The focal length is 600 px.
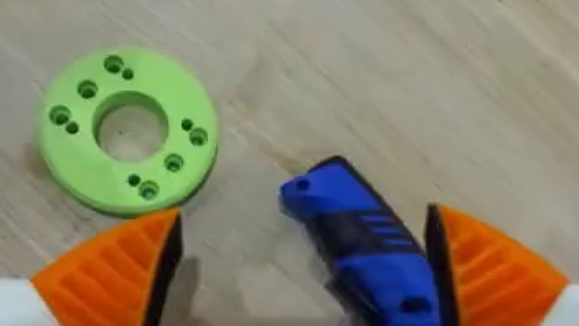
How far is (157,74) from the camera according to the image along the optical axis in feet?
1.050

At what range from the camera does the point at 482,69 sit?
0.397 m

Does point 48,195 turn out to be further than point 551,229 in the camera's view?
No

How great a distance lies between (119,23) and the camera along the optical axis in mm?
343

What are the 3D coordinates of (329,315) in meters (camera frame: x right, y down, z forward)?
(0.022, 0.085, 0.330)

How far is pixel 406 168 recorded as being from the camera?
0.365 metres

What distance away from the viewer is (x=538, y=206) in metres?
0.381

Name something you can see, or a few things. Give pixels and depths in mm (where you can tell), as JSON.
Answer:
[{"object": "blue screwdriver", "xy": [371, 277], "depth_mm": 294}, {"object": "lime-green ring", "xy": [131, 132]}]

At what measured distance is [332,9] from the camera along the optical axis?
38.0cm

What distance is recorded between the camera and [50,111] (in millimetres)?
302

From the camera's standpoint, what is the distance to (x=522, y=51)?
0.408 meters

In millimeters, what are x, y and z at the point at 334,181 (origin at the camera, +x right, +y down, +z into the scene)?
(23, 10, 316)

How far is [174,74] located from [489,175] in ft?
0.661

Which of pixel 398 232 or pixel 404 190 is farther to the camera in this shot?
pixel 404 190

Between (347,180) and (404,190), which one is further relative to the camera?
(404,190)

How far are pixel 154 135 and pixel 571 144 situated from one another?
10.56 inches

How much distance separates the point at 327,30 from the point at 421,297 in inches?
6.88
